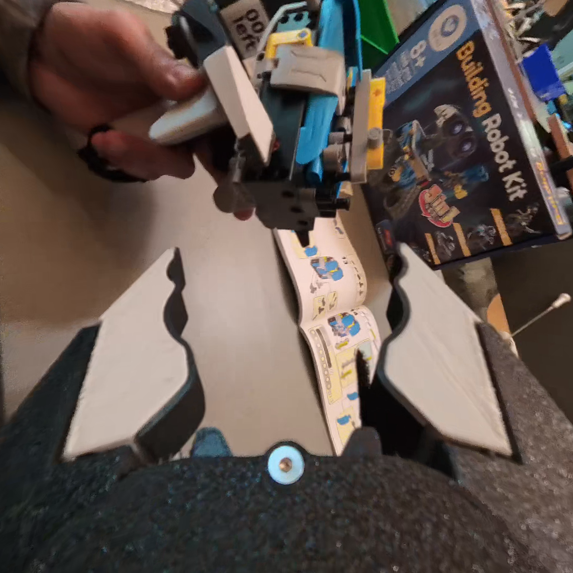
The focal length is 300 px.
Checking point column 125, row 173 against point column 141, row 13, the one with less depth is point column 125, row 173.
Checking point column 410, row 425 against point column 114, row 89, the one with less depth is point column 410, row 425.
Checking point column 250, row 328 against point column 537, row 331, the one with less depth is point column 250, row 328.
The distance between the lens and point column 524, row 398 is 6.7 cm.
